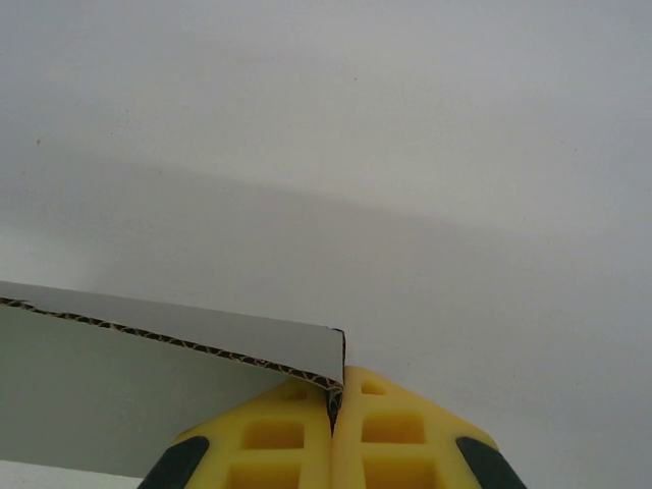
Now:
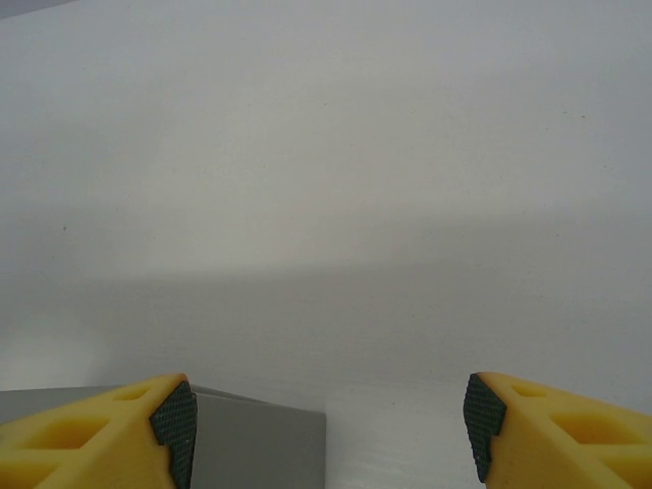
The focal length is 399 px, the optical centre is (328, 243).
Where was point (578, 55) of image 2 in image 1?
[577, 97]
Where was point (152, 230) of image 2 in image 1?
[161, 167]
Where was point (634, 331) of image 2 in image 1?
[597, 325]
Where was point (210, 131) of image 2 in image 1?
[231, 76]
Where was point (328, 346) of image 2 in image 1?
[355, 310]
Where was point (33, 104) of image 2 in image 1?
out of view
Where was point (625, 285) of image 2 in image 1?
[594, 290]
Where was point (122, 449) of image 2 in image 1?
on the gripper
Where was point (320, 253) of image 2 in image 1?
[349, 223]
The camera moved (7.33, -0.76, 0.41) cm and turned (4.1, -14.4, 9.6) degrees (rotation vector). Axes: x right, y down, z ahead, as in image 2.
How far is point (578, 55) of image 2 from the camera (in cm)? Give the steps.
In image 1: (577, 97)
Lens distortion: small
Without the rotation = (577, 97) rotated by (-4.1, 14.4, -9.6) degrees = (700, 46)
Parallax in x = 700 − 578 = 122 px
Pixels from centre = 700 − 328 = 372 px
Depth = (focal length × move right − pixels from centre × move ahead) ÷ parallax = (399 × 7.33 − 372 × 0.41) ÷ 122 = (2924.67 − 152.52) ÷ 122 = 2772.15 ÷ 122 = 22.7 cm
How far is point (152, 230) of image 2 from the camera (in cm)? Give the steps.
In image 1: (161, 167)
Lens distortion: small
Without the rotation = (161, 167) rotated by (-4.1, 14.4, -9.6) degrees = (263, 219)
Parallax in x = 263 − 152 = 111 px
Pixels from centre = 263 − 328 = -65 px
Depth = (focal length × move right − pixels from centre × move ahead) ÷ parallax = (399 × 7.33 − (-65) × 0.41) ÷ 111 = (2924.67 − (-26.65)) ÷ 111 = 2951.32 ÷ 111 = 26.6 cm
